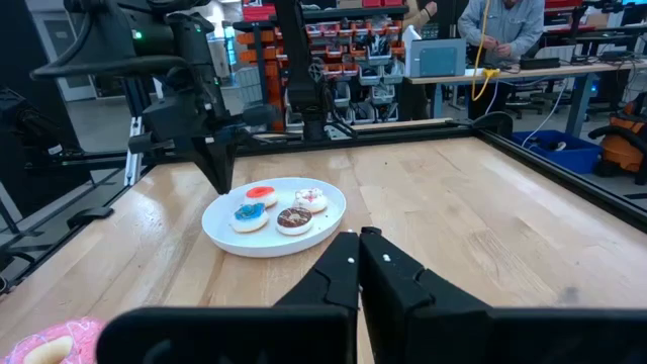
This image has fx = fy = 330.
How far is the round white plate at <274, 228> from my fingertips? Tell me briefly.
Around 34.1 centimetres, I'd say.

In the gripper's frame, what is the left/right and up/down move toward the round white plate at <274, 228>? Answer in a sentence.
You'd move 7.9 centimetres to the left and 15.5 centimetres down.

